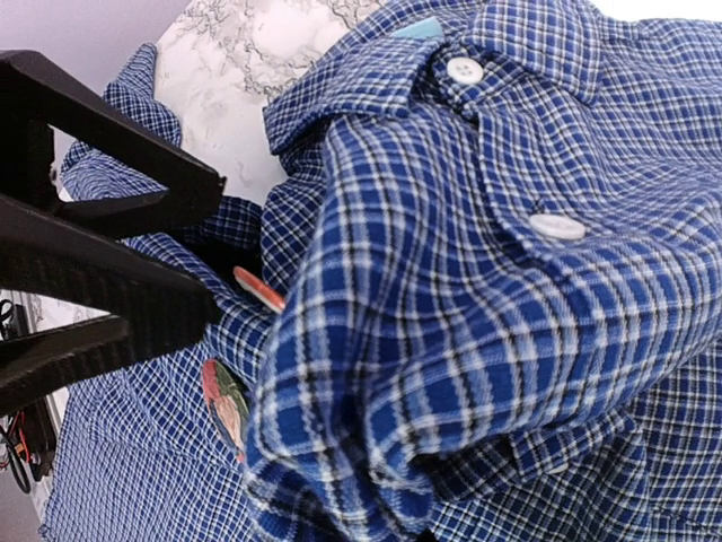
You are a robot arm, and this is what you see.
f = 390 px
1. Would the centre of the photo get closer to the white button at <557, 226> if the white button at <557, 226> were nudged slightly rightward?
no
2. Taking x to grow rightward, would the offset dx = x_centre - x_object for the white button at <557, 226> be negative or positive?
negative
